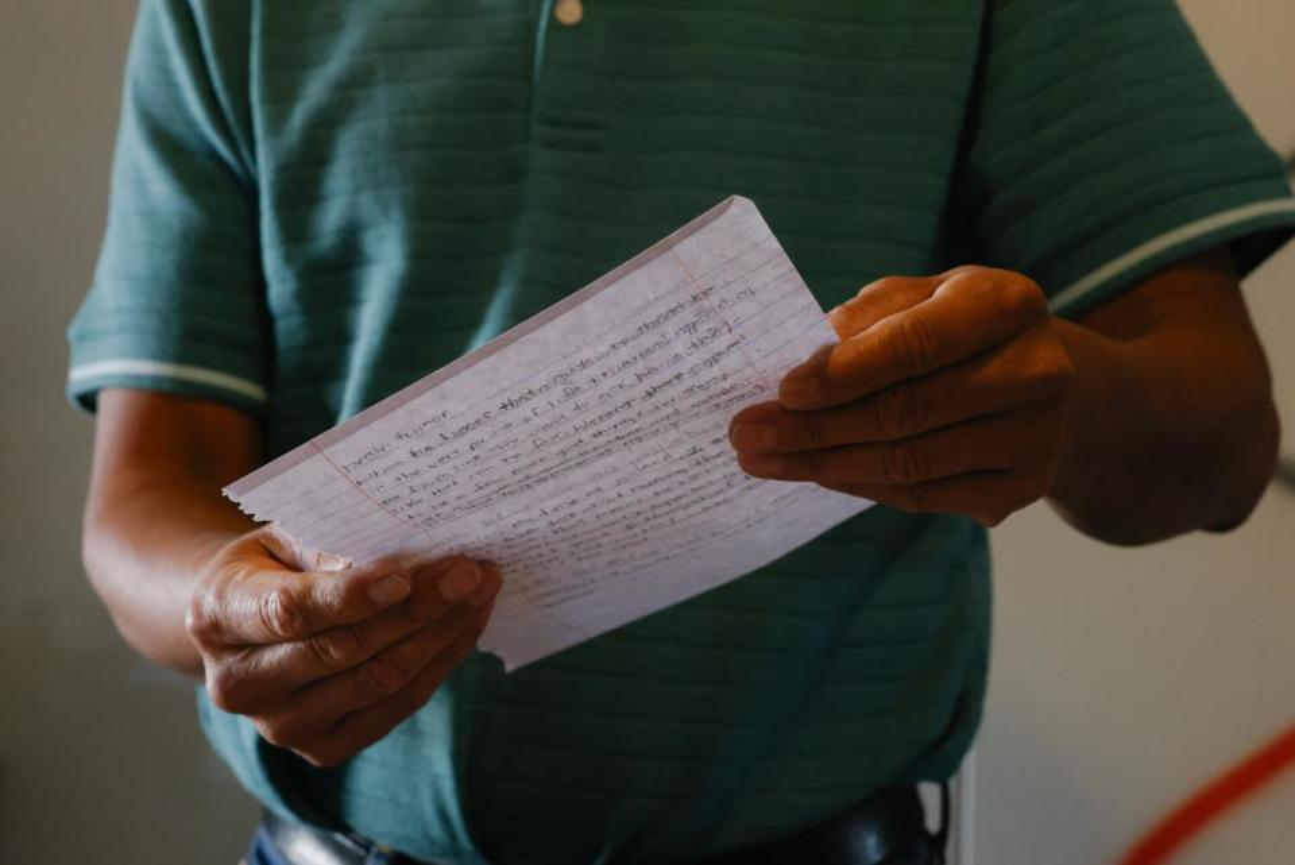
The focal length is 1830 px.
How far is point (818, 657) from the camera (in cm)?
89.0
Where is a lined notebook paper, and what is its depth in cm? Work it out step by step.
Pixel: (582, 445)
Edge pixels: (312, 548), (830, 338)
Size in the image = sqrt((830 - 312)^2 + (548 - 338)^2) = 559 px
Real size: about 20.5 cm
Depth = focal length * real size / size in the image = 1830 * 20.5 / 559 = 67.1 cm
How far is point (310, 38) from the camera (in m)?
0.940
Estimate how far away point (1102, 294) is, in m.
0.872
